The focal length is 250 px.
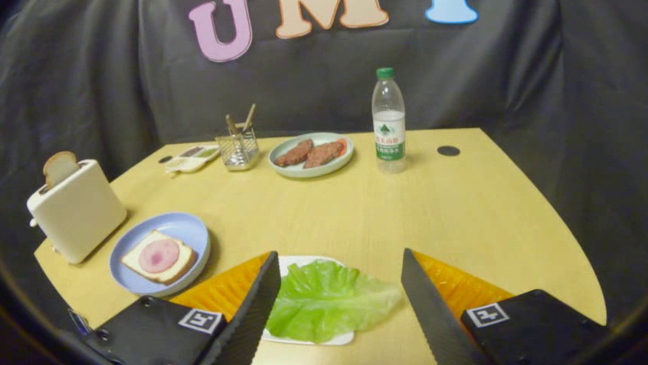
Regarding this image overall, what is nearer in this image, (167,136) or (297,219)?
(297,219)

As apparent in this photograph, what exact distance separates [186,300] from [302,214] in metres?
0.36

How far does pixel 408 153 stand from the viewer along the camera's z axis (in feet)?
1.93

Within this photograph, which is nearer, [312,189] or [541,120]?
[312,189]

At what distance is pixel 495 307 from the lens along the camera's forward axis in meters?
0.07

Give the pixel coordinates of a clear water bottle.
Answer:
(388, 121)

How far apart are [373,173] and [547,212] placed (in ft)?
1.22

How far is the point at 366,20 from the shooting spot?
614 millimetres

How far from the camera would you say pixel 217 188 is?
0.57 meters

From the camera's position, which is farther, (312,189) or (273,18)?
(273,18)

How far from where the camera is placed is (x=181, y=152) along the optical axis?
2.912 feet

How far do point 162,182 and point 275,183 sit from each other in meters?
0.40

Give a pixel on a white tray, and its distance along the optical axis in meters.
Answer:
(338, 339), 0.223 meters

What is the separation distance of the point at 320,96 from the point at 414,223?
0.62 metres

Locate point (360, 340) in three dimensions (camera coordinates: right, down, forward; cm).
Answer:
(3.4, 20.1, 22.1)

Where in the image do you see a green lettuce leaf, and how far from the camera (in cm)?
(328, 299), 27.1 cm

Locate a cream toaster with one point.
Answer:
[76, 208]

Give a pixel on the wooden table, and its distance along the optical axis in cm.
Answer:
[383,218], 40.5 cm

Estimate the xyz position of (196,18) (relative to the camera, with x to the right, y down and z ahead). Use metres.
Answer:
(-0.552, -0.745, 0.713)

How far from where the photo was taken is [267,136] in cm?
95.3

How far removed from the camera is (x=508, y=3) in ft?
1.34

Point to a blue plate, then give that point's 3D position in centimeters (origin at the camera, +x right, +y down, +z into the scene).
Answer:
[184, 231], at (-26.3, 11.0, 41.3)

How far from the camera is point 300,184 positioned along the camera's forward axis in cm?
53.8
